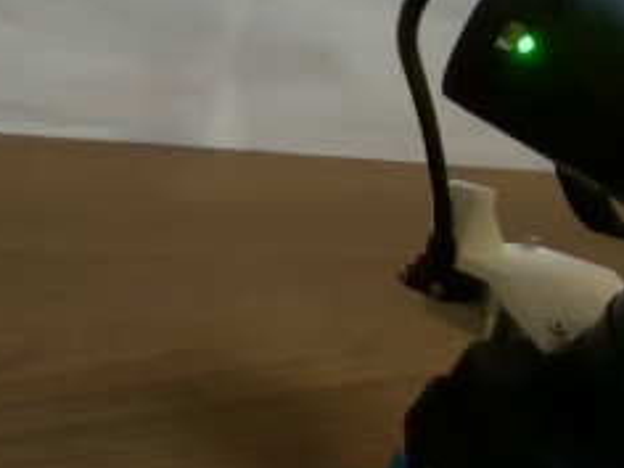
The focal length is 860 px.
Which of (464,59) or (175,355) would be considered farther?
(175,355)

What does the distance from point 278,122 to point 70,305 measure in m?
0.30

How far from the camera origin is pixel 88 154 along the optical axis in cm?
60.7

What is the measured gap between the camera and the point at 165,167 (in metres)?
0.62

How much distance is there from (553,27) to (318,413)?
0.804 feet

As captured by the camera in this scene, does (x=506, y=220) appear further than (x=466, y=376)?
Yes

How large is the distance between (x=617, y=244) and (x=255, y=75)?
0.31 meters

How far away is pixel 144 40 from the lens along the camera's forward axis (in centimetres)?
61.2

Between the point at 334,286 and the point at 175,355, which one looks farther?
the point at 334,286

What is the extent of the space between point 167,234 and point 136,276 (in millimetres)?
62

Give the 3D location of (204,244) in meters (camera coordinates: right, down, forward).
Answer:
(-0.068, 0.007, 0.536)

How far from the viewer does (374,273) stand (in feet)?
1.85

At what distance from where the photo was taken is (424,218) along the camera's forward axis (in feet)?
2.18

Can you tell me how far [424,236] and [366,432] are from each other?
242 mm

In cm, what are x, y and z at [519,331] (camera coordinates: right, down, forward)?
(6.5, 3.2, 29.1)

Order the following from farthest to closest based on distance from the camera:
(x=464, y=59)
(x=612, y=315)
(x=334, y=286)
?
(x=334, y=286) > (x=612, y=315) > (x=464, y=59)

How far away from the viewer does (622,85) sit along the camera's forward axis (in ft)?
0.72

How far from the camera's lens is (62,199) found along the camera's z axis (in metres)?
0.54

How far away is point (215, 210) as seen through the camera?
1.910 ft

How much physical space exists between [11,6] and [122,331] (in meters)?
0.27

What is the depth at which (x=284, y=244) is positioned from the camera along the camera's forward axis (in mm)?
565

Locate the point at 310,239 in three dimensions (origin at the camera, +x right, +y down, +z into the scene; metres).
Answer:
(-0.003, 0.004, 0.584)

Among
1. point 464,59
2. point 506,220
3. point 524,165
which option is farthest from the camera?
point 524,165
